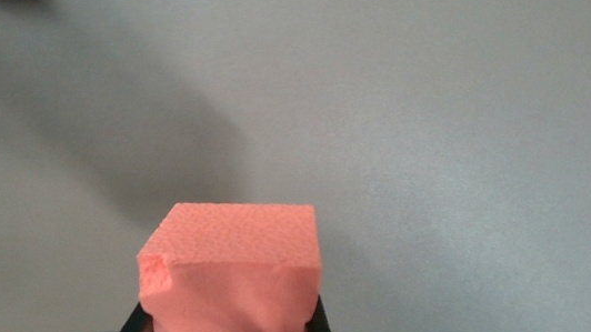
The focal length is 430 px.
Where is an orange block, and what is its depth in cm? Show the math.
Location: (229, 271)
Edges: (151, 315), (311, 315)
Span in the image = 311 - 151 = 160 px
Real span ≈ 5.1 cm
Distance from the camera = focal length × real span / span in the image = 430 × 5.1 / 160 = 13.7 cm
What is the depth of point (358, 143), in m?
0.258
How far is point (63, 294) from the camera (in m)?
0.280
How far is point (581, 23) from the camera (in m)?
0.242
